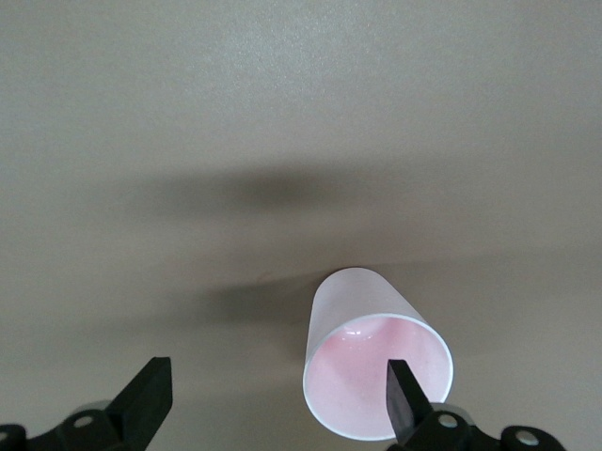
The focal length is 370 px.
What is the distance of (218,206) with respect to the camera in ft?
0.769

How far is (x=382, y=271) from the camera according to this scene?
10.00 inches

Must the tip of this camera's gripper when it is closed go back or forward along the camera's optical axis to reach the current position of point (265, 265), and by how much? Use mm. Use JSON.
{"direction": "forward", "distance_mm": 84}

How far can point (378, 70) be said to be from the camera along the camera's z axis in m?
0.213

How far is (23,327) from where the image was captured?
0.255 m

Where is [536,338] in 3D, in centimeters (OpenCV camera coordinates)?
(17.9, 8.4, 27.7)

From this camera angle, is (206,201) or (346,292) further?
(206,201)

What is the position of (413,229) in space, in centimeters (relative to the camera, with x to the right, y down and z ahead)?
(7.4, 0.0, 24.5)

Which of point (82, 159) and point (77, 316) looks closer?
point (82, 159)

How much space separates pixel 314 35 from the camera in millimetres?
206

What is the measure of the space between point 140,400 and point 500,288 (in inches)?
9.56

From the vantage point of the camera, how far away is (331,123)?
22.1 cm

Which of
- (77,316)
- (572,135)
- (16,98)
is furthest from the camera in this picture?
(77,316)

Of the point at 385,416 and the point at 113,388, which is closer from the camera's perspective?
the point at 385,416

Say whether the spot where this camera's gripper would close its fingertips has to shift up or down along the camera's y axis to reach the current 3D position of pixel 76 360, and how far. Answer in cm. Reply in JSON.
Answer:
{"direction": "down", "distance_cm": 3.4}

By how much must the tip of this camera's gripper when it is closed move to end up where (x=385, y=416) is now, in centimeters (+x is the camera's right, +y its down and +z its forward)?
(5.7, 4.7, 4.6)

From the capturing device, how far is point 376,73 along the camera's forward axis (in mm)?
214

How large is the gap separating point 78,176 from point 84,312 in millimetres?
97

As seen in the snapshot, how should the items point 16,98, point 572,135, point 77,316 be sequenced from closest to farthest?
point 16,98 → point 572,135 → point 77,316

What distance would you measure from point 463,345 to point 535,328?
0.056 meters

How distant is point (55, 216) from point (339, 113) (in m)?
0.191

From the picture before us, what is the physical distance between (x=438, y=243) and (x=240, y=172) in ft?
0.464

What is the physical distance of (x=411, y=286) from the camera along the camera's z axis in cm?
25.8

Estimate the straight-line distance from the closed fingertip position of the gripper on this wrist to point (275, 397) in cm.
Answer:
13.8

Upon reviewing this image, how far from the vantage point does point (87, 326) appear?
257 mm

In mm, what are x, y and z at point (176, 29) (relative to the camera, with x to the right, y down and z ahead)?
(-71, -112, 202)
